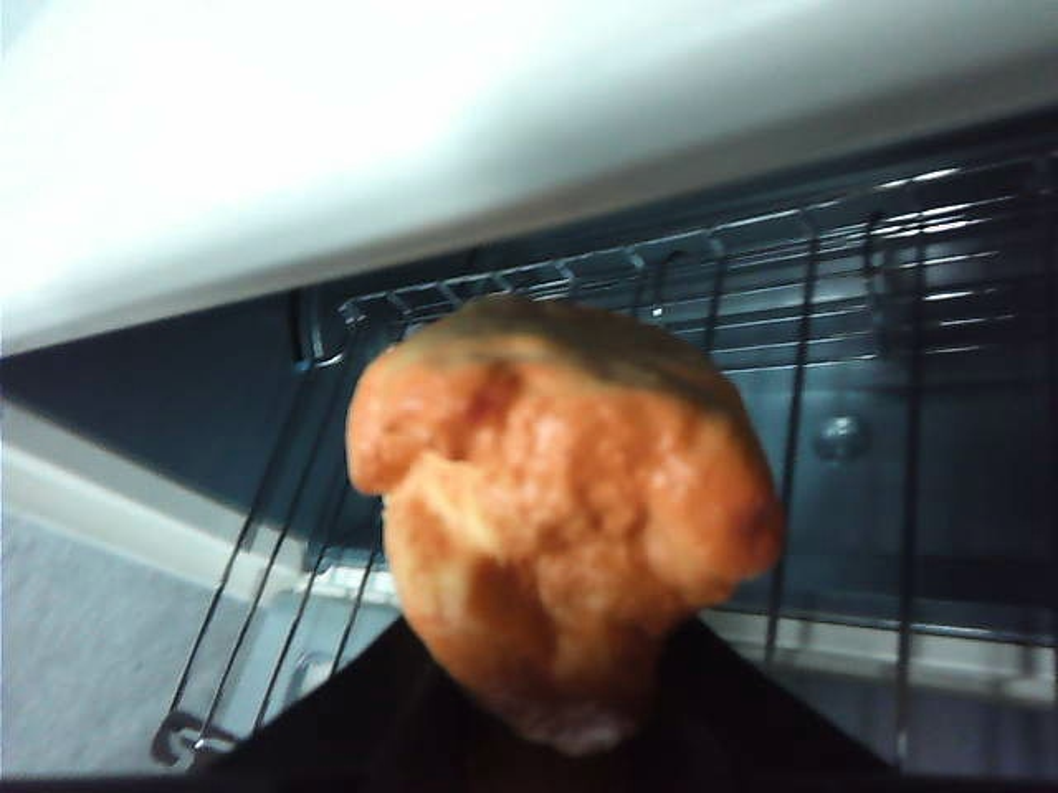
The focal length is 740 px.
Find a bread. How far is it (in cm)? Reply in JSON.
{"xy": [562, 529], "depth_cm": 7.5}
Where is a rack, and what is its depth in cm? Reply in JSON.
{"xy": [827, 331], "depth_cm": 22.4}
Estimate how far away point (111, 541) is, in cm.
24.2
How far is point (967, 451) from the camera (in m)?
0.19
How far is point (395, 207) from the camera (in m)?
0.09
